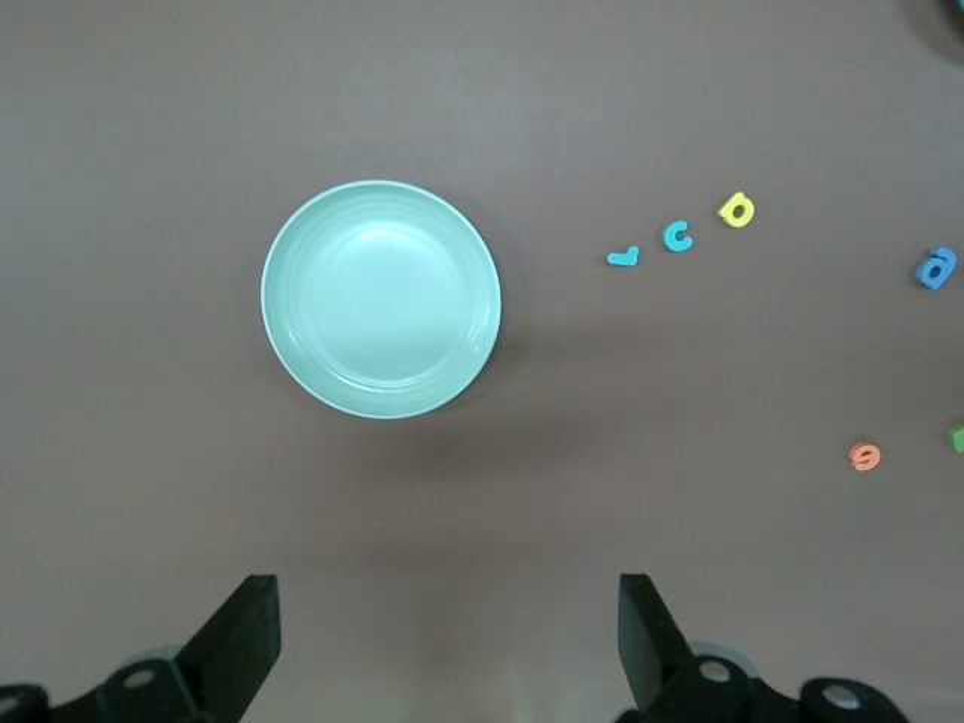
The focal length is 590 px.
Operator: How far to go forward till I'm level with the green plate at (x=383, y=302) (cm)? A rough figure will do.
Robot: 35
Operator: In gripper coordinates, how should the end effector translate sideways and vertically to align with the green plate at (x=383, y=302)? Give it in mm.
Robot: left: 79, up: 89
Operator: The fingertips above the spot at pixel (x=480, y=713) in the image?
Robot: yes
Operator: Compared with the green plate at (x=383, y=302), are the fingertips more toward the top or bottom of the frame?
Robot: bottom
